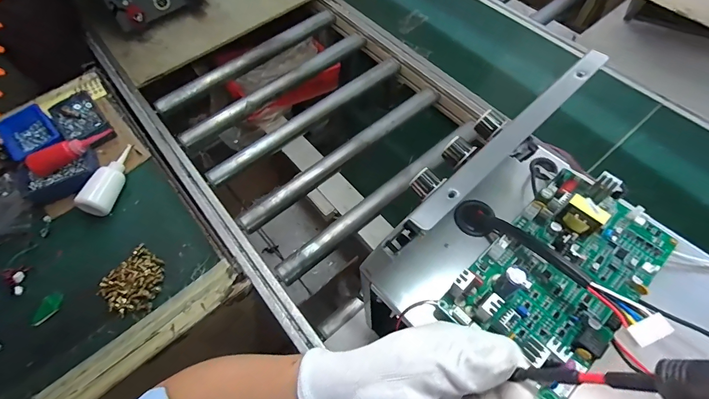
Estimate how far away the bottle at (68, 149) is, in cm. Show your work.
Opposite edges: (26, 166), (113, 130)
True size ~ 19.8 cm
Size in the image = sqrt((113 - 26)**2 + (166 - 130)**2) = 94 px
Focal length ~ 360 px
Depth = focal length * true size / size in the image = 360 * 19.8 / 94 = 75.8 cm
